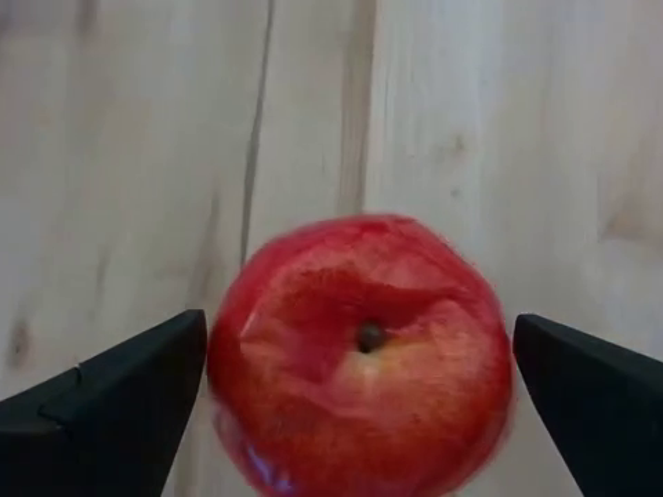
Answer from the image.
[request] what is distance of the spot at pixel column 225, row 115 to the camera
Answer in centimetres. Leave out the unit.
[reply] 17.8
[request] For this image, determine the depth of the spot at pixel column 626, row 276. Answer in centimetres. Leave out the unit.
[reply] 16.0
[request] How far away from the viewer does the spot at pixel column 372, row 119 sit? Answer in centimetres. Leave out the unit.
[reply] 17.5
